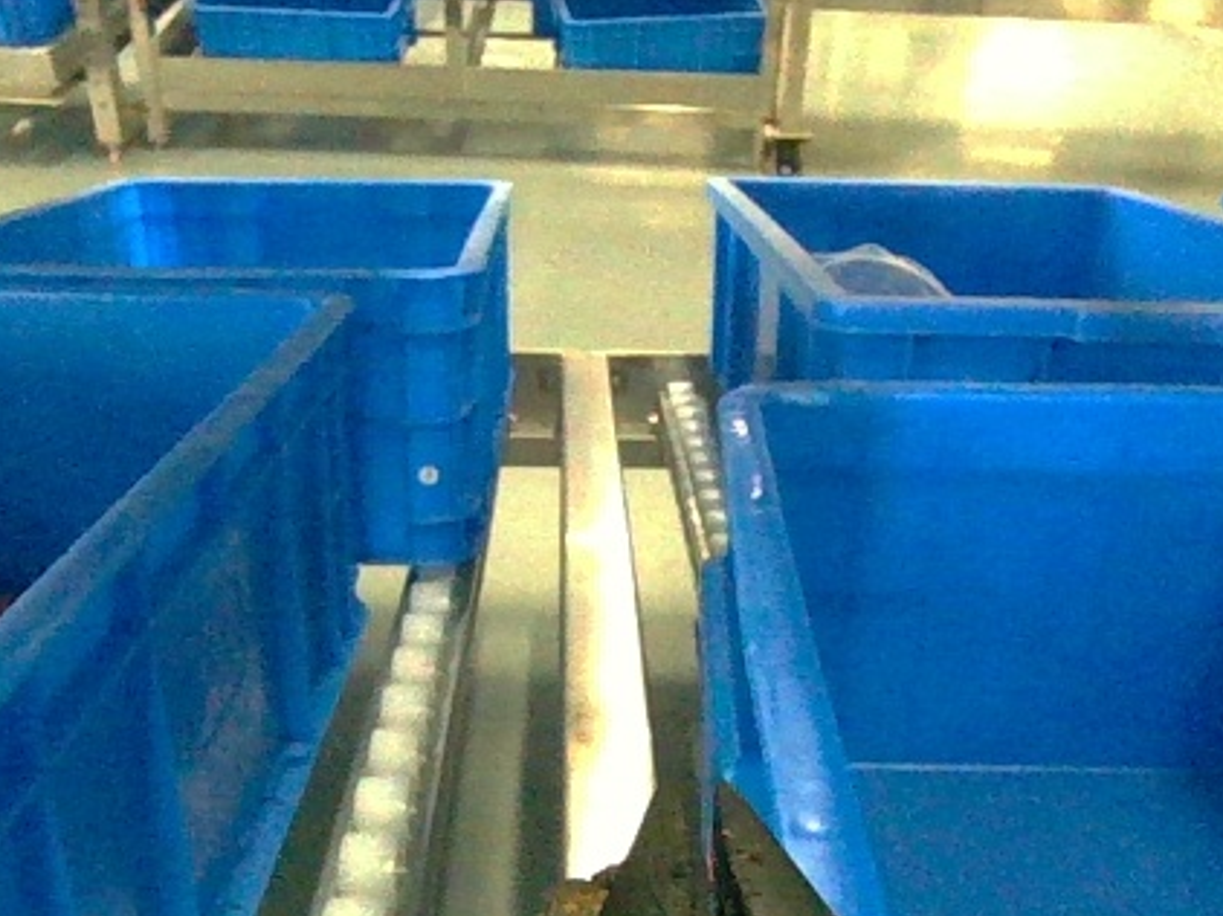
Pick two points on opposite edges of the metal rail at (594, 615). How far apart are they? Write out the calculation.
Actual size ≈ 3.9 cm
Opposite edges: (563, 615), (639, 615)
Size in the image = 639 - 563 = 76 px
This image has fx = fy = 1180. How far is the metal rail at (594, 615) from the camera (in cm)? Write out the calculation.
Distance = focal length * actual size / size in the image = 1180 * 3.9 / 76 = 60.6 cm
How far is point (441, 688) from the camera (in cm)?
57.3
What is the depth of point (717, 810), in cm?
9.2
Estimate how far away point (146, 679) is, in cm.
29.8
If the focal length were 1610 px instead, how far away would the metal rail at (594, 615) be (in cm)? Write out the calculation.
Distance = focal length * actual size / size in the image = 1610 * 3.9 / 76 = 82.6 cm
